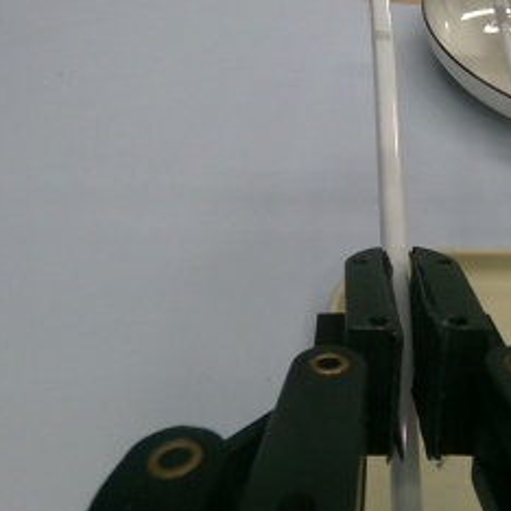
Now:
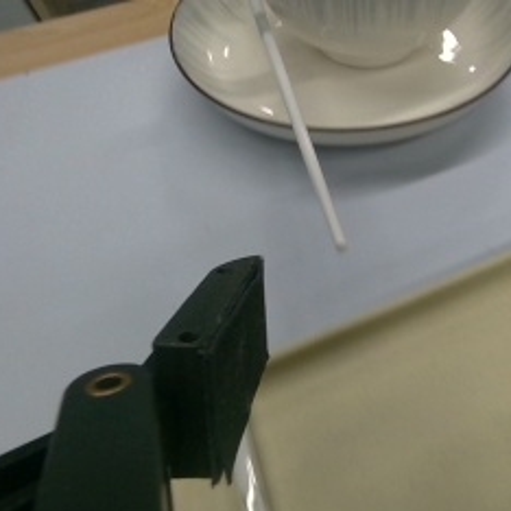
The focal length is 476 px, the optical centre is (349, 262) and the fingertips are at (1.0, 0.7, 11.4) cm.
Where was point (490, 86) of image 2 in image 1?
out of view
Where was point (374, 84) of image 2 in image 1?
out of view
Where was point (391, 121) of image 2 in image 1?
out of view
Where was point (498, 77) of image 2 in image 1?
out of view
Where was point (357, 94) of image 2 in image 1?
out of view
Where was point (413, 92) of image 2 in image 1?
out of view
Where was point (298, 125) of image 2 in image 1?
out of view
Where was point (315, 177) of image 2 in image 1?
out of view
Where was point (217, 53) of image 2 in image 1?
[448, 27]
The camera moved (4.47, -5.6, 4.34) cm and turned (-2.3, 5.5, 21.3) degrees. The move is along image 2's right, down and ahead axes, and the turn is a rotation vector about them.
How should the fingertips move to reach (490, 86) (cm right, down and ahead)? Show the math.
Same point in image 1: out of view, so can't triangulate
Depth by eye ≈ 20.5 cm
Right of the camera = (x - centre x) · depth / focal length = (490 - 349) · 20.5 / 476 = 6.1 cm
Down from the camera = (y - centre y) · depth / focal length = (86 - 262) · 20.5 / 476 = -7.6 cm
Offset = (right, down, depth) - fingertips = (6.1, -7.6, 20.5) - (1.0, 0.7, 11.4) = (5.1, -8.3, 9.1) cm
Between the fingers? no
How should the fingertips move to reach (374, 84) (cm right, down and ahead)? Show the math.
Same point in image 1: out of view, so can't triangulate
Depth by eye ≈ 24.4 cm
Right of the camera = (x - centre x) · depth / focal length = (374 - 349) · 24.4 / 476 = 1.3 cm
Down from the camera = (y - centre y) · depth / focal length = (84 - 262) · 24.4 / 476 = -9.1 cm
Offset = (right, down, depth) - fingertips = (1.3, -9.1, 24.4) - (1.0, 0.7, 11.4) = (0.3, -9.8, 13.0) cm
Between the fingers? no
